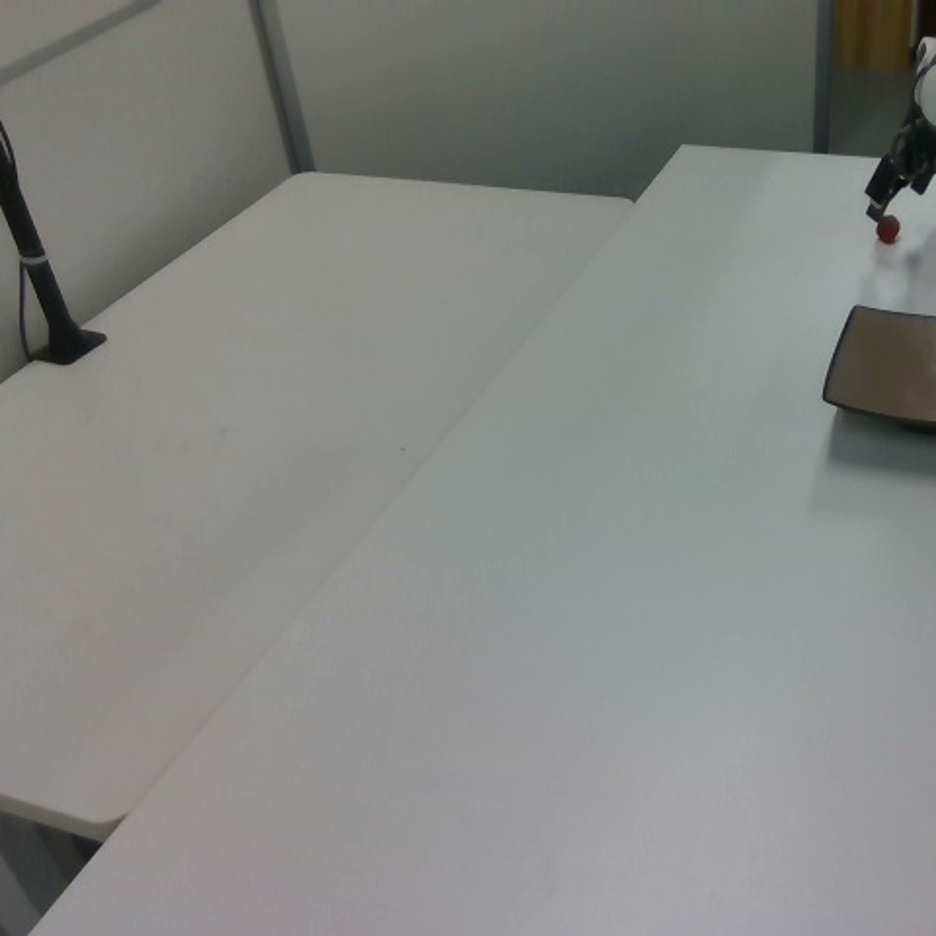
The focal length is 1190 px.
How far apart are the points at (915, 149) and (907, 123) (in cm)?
3.2
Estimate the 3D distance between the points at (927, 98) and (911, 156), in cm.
19.2
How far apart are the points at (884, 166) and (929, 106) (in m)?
0.188
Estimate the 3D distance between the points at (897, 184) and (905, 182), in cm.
1.0
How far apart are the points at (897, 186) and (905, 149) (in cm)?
4.9
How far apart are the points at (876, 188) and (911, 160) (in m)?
0.054
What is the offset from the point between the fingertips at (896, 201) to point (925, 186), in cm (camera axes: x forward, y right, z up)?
0.6, 4.1, 2.2
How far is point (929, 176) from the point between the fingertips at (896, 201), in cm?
5.4
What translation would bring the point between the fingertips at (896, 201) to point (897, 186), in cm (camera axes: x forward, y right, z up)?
-7.3, -1.5, 0.3
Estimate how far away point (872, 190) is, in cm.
150.7
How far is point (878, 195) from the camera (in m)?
1.504
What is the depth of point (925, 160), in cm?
149.5
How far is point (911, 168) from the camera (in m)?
1.498
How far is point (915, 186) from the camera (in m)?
1.601
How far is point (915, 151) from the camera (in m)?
1.472
